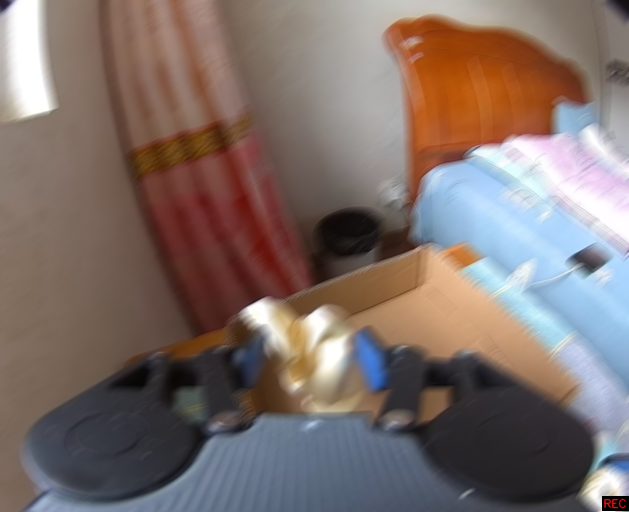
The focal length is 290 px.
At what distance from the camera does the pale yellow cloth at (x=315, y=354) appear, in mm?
136 millimetres
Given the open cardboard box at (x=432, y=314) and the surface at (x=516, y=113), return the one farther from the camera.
the surface at (x=516, y=113)
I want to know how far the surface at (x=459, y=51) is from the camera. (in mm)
860 millimetres
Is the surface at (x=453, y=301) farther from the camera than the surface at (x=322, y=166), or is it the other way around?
the surface at (x=322, y=166)
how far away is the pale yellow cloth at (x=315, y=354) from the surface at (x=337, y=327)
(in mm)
17 millimetres
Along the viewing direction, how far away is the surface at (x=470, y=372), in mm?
78 millimetres
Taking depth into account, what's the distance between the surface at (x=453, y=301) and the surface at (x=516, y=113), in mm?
1302 millimetres
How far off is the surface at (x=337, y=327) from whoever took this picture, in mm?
141 millimetres
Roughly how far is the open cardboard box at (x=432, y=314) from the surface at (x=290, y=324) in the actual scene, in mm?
243 millimetres
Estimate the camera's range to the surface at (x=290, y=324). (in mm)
143 millimetres
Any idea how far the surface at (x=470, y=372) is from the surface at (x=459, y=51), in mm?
1336 millimetres
